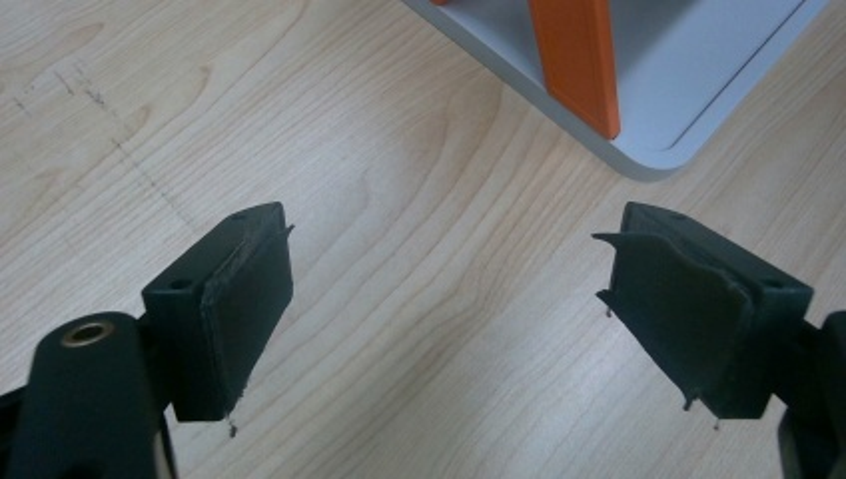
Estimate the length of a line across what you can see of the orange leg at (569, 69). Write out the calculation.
Physical size: about 3.1 cm
Edges: (544, 72), (614, 65)
Size in pixels = sqrt((614 - 544)^2 + (72 - 65)^2) = 70 px
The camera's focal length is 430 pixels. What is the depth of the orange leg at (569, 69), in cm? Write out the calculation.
Distance = focal length * physical size / size in pixels = 430 * 3.1 / 70 = 19.0 cm
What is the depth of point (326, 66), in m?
0.22
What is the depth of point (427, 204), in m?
0.19
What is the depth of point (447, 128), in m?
0.21
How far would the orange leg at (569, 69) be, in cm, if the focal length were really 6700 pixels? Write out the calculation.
Distance = focal length * physical size / size in pixels = 6700 * 3.1 / 70 = 296.7 cm
